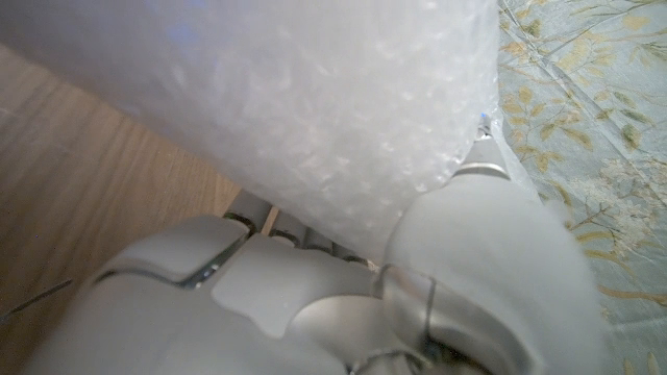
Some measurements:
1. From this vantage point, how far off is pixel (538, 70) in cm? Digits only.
46.7
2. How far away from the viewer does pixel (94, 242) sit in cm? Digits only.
13.6
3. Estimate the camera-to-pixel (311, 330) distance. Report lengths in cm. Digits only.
5.2
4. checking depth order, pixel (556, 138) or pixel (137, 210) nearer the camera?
pixel (137, 210)
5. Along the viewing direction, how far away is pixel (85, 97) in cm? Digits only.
15.5
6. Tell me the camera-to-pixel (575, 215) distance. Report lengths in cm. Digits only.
36.8
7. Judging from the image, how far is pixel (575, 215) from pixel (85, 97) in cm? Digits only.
59.4
